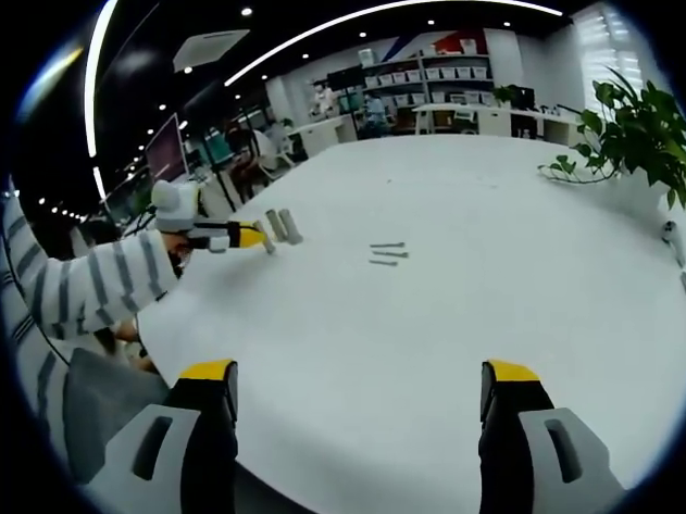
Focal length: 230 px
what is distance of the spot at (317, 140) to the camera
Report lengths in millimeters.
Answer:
3166
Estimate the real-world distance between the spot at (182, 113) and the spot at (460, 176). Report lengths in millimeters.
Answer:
2181
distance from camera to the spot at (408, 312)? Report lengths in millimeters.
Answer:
238
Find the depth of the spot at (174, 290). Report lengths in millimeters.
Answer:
425
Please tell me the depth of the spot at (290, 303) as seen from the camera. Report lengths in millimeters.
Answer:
298
